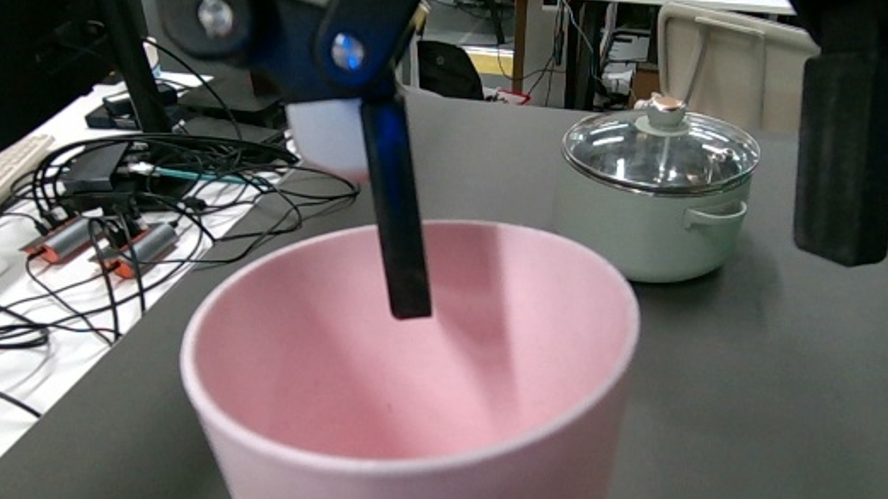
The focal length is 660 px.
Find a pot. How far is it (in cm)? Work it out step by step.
Pixel: (651, 195)
Edges: (567, 162), (743, 217)
Size in the image = √((743 − 567)² + (217 − 162)²) = 184 px
True size ≈ 21.5 cm
Distance = focal length × true size ÷ size in the image = 660 × 21.5 ÷ 184 = 77.1 cm
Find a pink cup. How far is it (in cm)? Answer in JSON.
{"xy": [418, 465], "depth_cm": 7.6}
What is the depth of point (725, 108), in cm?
158.6
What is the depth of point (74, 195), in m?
0.916
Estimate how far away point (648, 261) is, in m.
0.797
